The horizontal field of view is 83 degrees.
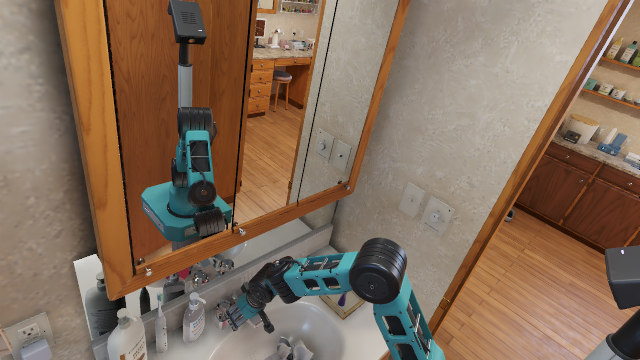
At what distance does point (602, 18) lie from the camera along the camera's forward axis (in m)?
0.775

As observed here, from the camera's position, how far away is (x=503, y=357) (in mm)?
2271

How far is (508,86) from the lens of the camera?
0.937 meters

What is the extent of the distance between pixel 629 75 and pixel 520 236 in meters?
1.778

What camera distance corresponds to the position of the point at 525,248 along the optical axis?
3.321 metres

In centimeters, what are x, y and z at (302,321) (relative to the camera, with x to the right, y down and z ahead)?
(-6.3, 51.2, 130.5)

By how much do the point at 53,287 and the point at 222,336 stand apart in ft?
1.682

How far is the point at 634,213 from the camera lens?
318.3 centimetres

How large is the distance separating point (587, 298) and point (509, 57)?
288.6cm

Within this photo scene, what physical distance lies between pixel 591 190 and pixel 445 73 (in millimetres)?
3201

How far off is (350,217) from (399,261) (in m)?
0.778

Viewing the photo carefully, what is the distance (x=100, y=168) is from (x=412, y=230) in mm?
986

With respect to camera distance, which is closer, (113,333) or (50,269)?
(50,269)

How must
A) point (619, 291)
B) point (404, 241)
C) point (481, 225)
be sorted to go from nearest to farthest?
point (619, 291), point (481, 225), point (404, 241)

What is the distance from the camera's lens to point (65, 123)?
631mm

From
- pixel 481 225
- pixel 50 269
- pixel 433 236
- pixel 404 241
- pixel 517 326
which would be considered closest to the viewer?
pixel 50 269

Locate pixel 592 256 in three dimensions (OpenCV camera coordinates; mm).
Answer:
(2590, 727, 3425)

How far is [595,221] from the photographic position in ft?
11.165

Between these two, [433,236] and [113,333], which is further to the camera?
[433,236]

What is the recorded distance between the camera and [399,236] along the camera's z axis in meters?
1.317

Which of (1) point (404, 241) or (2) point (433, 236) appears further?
(1) point (404, 241)

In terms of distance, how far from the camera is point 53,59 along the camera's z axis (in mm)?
573

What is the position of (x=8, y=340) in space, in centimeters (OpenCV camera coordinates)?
(-60.2, 31.0, 69.6)
